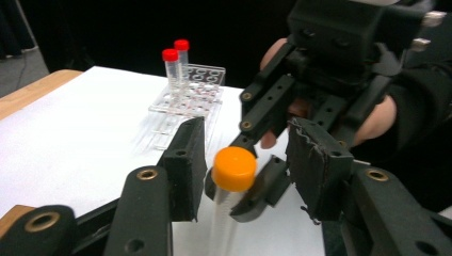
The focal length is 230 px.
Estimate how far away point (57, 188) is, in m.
0.28
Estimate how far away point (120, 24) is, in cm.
107.9
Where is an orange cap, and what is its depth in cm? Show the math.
Location: (235, 162)
Endpoints: (230, 190), (238, 147)
Size in the image = sqrt((238 - 230)**2 + (190 - 147)**2) = 44 px
True size ~ 2.2 cm
Depth = focal length * true size / size in the image = 230 * 2.2 / 44 = 11.5 cm
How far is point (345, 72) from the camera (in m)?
0.14
